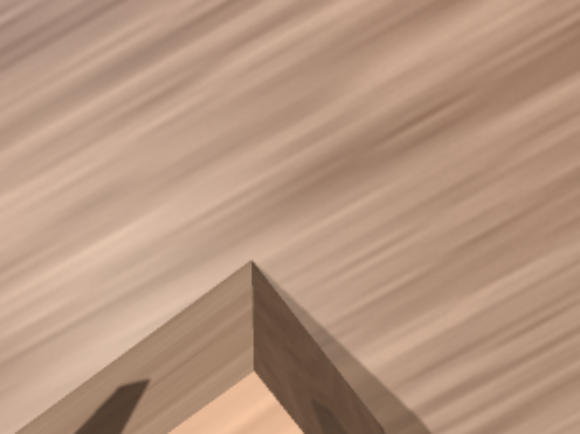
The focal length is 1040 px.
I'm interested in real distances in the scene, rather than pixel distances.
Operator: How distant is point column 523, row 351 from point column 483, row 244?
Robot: ~0.016m.
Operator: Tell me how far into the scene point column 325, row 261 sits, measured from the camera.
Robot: ~0.136m.
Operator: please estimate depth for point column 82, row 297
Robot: ~0.136m.
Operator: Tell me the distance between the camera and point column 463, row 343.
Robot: ~0.139m.
